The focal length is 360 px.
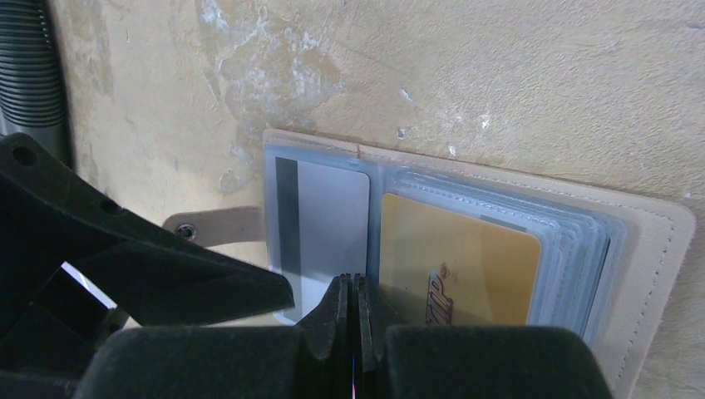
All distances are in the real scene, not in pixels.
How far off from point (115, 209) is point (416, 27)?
0.134m

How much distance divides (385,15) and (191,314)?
0.466 feet

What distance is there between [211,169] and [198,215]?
38 mm

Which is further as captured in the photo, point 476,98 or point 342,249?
point 342,249

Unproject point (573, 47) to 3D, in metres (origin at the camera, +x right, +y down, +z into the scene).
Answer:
(0.056, -0.041, 0.093)

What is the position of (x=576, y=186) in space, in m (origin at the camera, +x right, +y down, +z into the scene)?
(0.060, -0.005, 0.098)

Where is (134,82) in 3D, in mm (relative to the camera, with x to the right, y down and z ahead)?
(-161, -87, 256)

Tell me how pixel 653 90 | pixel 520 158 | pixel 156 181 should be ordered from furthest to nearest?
pixel 156 181 → pixel 520 158 → pixel 653 90

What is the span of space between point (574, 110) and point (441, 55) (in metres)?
0.043

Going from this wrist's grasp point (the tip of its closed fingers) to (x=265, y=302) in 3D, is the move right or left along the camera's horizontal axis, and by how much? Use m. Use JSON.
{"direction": "left", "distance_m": 0.039}

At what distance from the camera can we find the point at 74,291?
15.7 cm

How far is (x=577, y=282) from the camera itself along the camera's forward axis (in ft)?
0.302

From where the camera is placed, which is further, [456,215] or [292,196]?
[292,196]

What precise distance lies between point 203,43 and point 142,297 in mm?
133

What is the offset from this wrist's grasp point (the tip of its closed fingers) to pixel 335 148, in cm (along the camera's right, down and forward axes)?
(-0.8, -5.0, 0.4)

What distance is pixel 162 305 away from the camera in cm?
15.1

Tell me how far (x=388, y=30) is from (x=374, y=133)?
3.6cm

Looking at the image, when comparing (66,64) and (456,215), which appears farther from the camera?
(66,64)

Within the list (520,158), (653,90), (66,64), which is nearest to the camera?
(653,90)

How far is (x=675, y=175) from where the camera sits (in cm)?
8.7

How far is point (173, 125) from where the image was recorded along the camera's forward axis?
0.236 metres

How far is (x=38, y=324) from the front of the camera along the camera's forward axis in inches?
5.22

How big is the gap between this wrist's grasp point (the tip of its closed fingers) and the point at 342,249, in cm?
1.0

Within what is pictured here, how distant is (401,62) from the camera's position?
124 millimetres

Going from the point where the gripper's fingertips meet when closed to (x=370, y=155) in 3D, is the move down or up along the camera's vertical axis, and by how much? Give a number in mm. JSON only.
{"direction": "up", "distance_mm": 45}

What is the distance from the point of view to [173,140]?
9.49 inches

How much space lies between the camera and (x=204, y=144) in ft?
0.717
